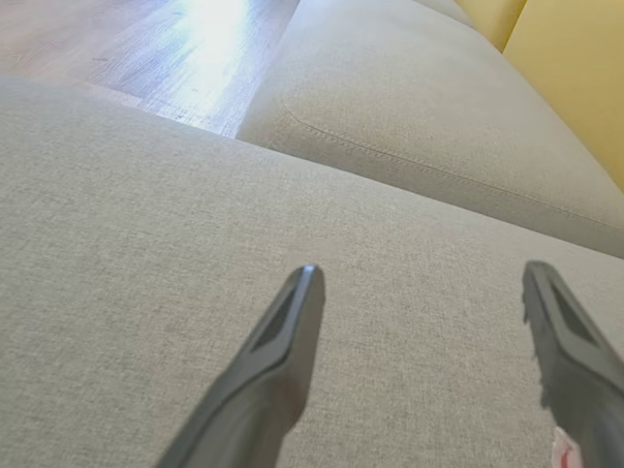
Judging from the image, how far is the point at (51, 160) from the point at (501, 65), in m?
about 1.041m
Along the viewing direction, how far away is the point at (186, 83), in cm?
about 139.0cm
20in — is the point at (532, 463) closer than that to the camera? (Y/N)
Y
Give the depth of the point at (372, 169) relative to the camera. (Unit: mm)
about 573mm
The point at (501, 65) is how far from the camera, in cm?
about 111.0cm
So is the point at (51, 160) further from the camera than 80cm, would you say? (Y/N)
N
